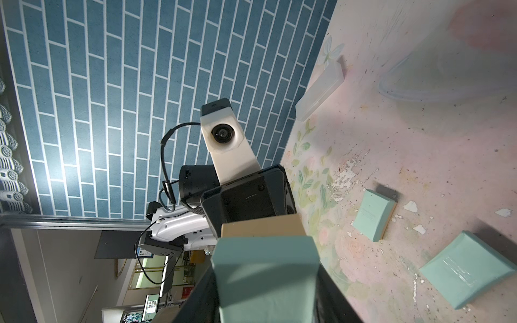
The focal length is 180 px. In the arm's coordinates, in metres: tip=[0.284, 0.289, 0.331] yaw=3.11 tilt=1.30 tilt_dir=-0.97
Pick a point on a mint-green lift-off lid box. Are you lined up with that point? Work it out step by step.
Mint-green lift-off lid box: pixel (377, 206)
Going straight down, the gripper lands at: (502, 265)
Error right in the picture ≈ -0.114 m
Error up in the picture ≈ 0.086 m
Picture right, in the arm's axes = (cos(yaw), sin(yaw)) = (cos(3.11), sin(3.11)) = (-1.000, 0.032)
Picture up, in the arm's axes = (-sin(yaw), cos(yaw)) = (-0.032, -1.000)
Move = error right × picture right + error up × picture up = -0.114 × (-1.000, 0.032) + 0.086 × (-0.032, -1.000) = (0.111, -0.090) m
Goal = tip + move = (0.284, 0.289) + (0.111, -0.090) = (0.395, 0.199) m
Length of the move = √(0.111² + (-0.090)²) = 0.143 m
Lined up (within 0.02 m)? 0.143 ≥ 0.02, so no
